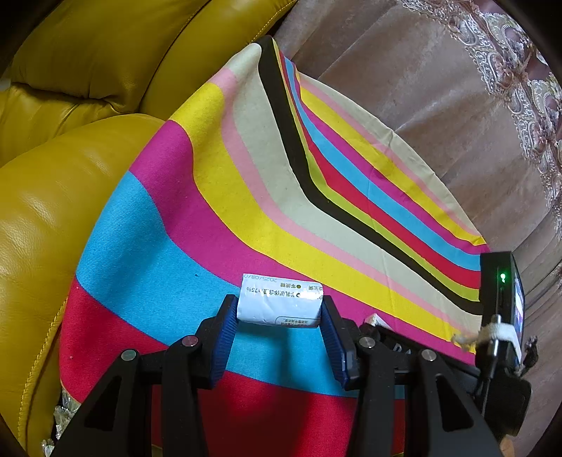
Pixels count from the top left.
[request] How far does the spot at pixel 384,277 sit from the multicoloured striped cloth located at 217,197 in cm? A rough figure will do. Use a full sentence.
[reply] A string stretched from the multicoloured striped cloth located at 217,197 to the spot at pixel 384,277 would measure 24 centimetres.
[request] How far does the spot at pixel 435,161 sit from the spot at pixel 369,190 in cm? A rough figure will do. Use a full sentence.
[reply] A string stretched from the spot at pixel 369,190 to the spot at pixel 435,161 would measure 27 centimetres.
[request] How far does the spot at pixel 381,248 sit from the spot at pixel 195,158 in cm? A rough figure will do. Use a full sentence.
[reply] A string stretched from the spot at pixel 195,158 to the spot at pixel 381,248 would measure 31 centimetres.
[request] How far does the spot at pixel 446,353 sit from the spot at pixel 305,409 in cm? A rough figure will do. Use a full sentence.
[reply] A string stretched from the spot at pixel 305,409 to the spot at pixel 446,353 would measure 30 centimetres.
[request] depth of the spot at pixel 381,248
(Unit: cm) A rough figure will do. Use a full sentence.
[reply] The depth at the spot at pixel 381,248 is 33 centimetres.
